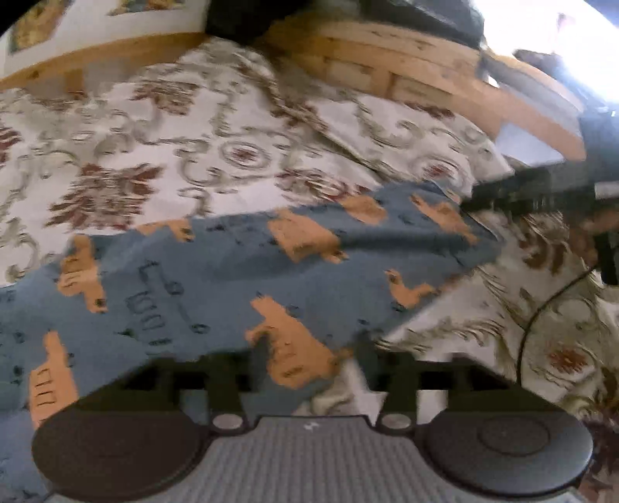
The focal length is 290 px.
**Depth comparison between pixel 351,361 and pixel 245,106: which is farther? Return JSON.**
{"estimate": "pixel 245,106"}

**Please report the distance between the lens and pixel 358,252. (in centimeters) Round it. Return JSON.**
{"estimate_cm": 26}

**What's the range from the camera to pixel 324,191 (centimeters)? Round it. Return JSON.**
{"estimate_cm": 33}

**From this vantage point, how far off is pixel 176,184 (centimeters)? Round it. Return JSON.**
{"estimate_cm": 31}

